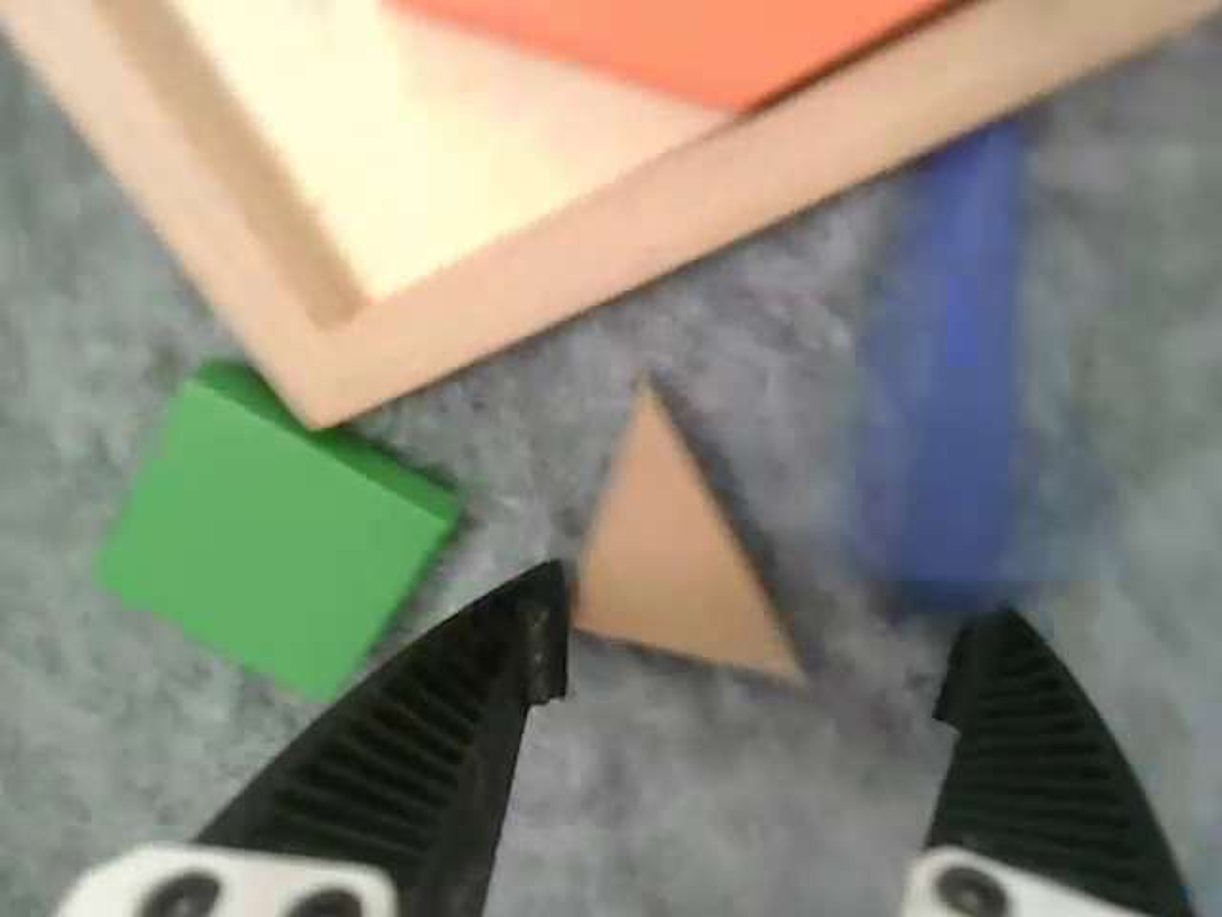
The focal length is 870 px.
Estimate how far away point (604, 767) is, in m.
0.142
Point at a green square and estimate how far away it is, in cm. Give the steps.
Location: (273, 535)
Edge pixels: (145, 460), (394, 611)
Apparent size = sqrt((394 - 145)^2 + (611 - 460)^2) = 291 px
Physical size ≈ 3.8 cm
Distance = focal length * physical size / apparent size = 870 * 3.8 / 291 = 11.4 cm
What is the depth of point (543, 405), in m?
0.113
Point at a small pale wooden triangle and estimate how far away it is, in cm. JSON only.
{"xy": [669, 581], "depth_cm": 11.9}
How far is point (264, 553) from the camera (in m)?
0.117
